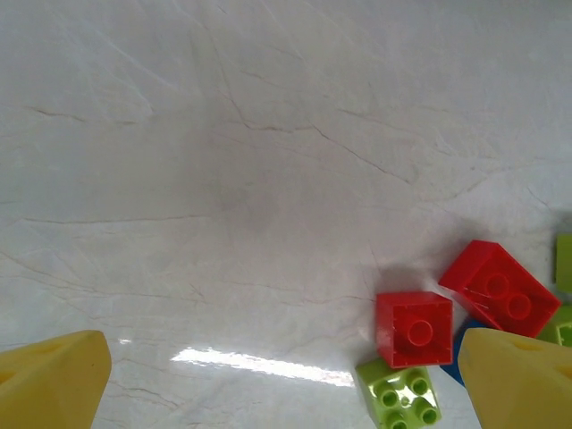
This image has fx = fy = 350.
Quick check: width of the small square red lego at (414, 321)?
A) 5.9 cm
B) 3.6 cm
B
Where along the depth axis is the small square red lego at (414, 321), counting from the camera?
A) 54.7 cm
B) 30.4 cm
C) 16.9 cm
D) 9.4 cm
C
